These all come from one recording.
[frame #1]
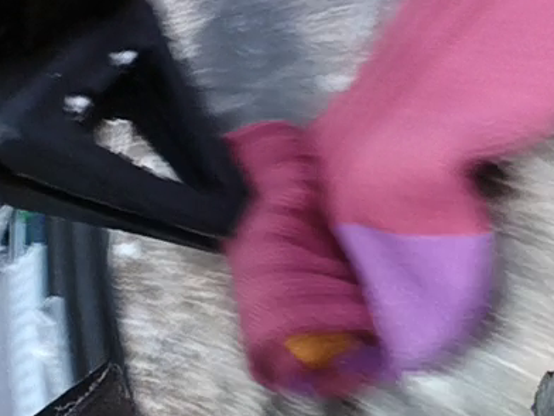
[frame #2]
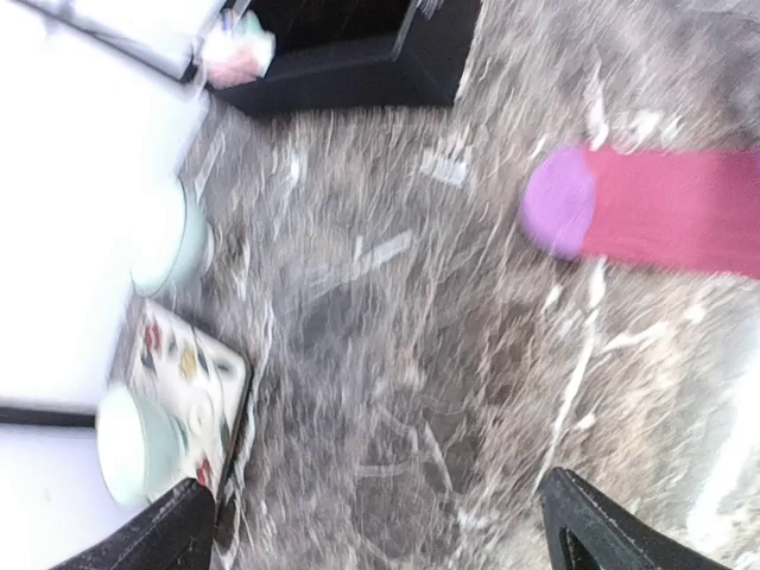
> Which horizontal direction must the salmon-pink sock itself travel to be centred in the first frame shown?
left
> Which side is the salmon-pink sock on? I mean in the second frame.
right
